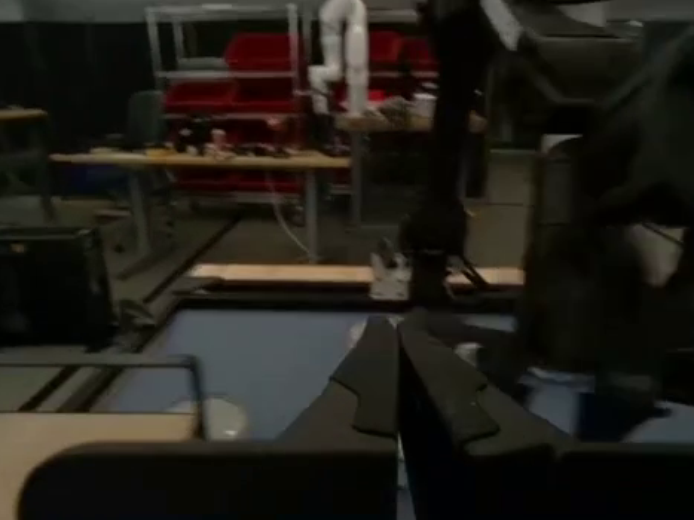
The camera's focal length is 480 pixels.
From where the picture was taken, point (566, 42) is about 0.9 ft away.
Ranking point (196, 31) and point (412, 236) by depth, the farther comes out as point (196, 31).
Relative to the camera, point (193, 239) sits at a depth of 12.5 ft.
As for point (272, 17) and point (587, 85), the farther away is point (272, 17).
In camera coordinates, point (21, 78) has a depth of 12.4 ft.
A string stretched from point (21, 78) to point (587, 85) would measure 15.1 ft.
